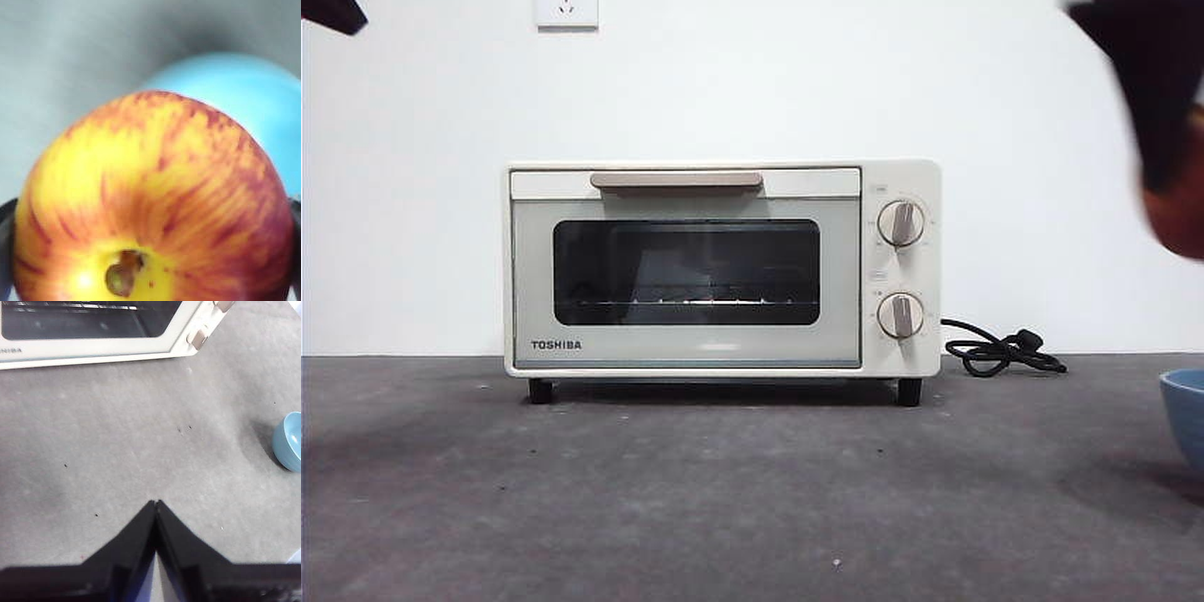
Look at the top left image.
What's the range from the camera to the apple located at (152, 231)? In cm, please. It's roughly 10.2 cm from the lens.
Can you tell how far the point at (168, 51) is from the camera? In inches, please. Roughly 11.3 in from the viewpoint.
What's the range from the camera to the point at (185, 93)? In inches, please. The camera is 10.7 in from the point at (185, 93).
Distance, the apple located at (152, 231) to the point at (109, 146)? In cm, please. Best guess: 2.1 cm.
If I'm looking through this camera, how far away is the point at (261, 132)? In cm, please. The depth is 27.9 cm.
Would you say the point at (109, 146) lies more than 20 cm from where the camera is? No.
